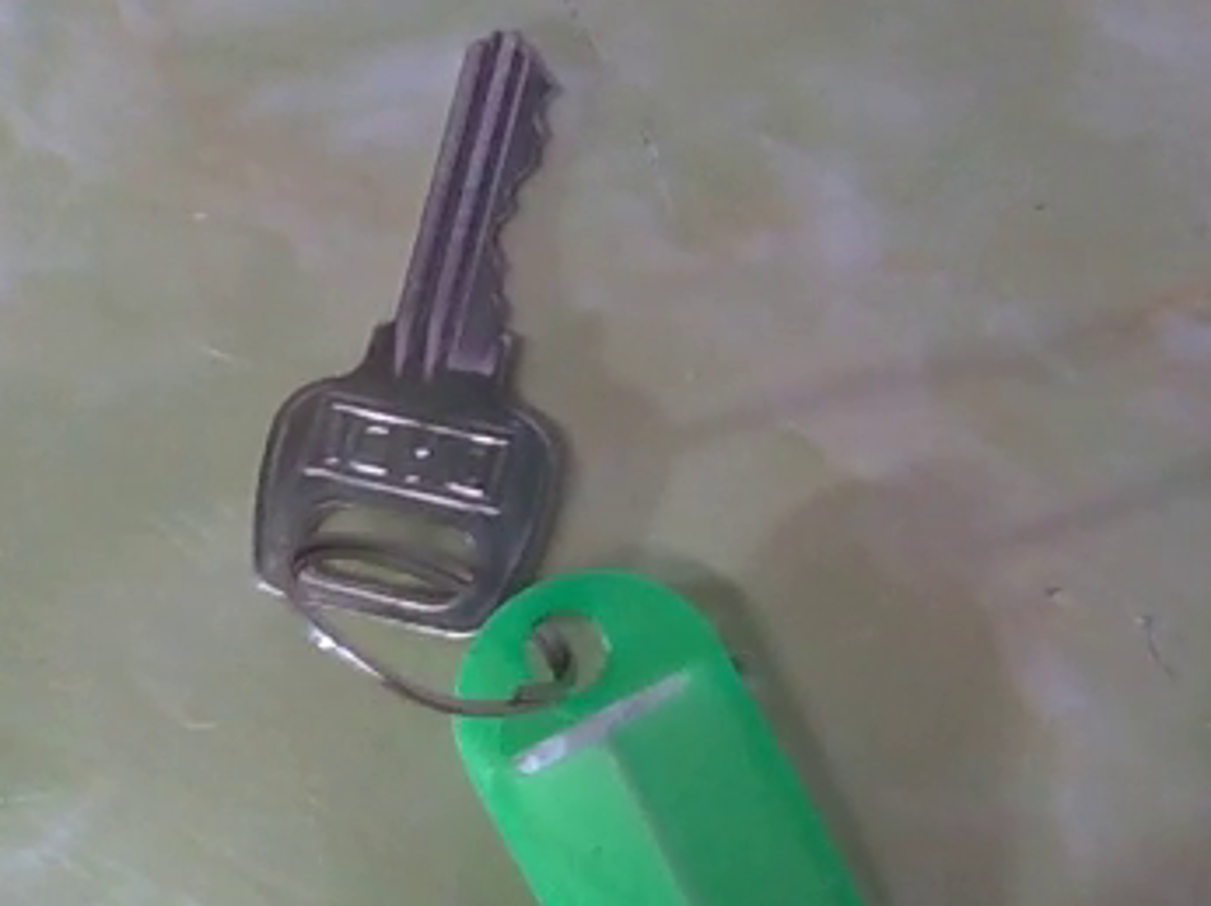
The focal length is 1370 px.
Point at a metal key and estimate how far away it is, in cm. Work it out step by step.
Position in the image: (407, 498)
Edge pixels: (382, 617), (499, 34)
Apparent size = √((499 - 382)² + (617 - 34)²) = 595 px
True size ≈ 5.3 cm
Distance from the camera = focal length · true size / apparent size = 1370 · 5.3 / 595 = 12.2 cm
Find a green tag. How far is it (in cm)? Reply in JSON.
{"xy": [656, 816], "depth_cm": 10.5}
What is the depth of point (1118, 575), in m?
0.114
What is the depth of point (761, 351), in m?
0.117
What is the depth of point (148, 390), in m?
0.117
